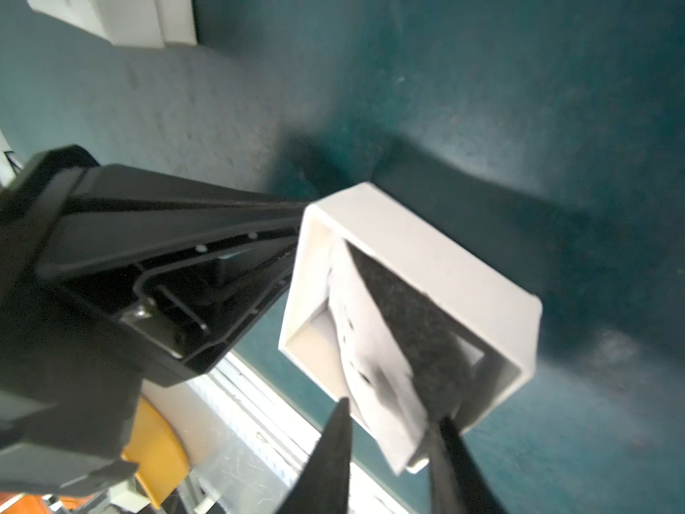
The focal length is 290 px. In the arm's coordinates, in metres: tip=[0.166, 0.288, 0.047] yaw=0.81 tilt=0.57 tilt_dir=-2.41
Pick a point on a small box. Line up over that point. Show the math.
Small box: pixel (476, 298)
Spot straight below the gripper: (384, 415)
Gap right in the image ~ 0.020 m
Gap up in the image ~ 0.041 m
Image right, in the arm's axes = (cos(yaw), sin(yaw)) = (cos(0.81), sin(0.81)) = (0.689, 0.724)
Image up, in the arm's axes = (-sin(yaw), cos(yaw)) = (-0.724, 0.689)
Move = gap right * image right + gap up * image up = 0.020 * (0.689, 0.724) + 0.041 * (-0.724, 0.689) = (-0.016, 0.043) m
Goal = tip + move = (0.166, 0.288) + (-0.016, 0.043) = (0.150, 0.331) m
Length of the move = sqrt((-0.016)**2 + 0.043**2) = 0.046 m
Lined up already (within 0.02 m)? 0.046 >= 0.02, so no
